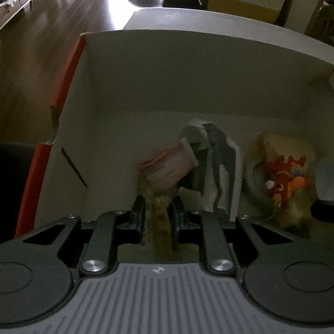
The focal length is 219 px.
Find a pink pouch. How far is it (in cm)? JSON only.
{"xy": [169, 169], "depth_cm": 17.2}
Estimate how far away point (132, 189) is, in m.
0.210
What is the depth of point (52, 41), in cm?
160.4
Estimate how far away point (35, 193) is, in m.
0.100
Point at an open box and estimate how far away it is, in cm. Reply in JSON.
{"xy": [219, 77], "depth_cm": 21.5}
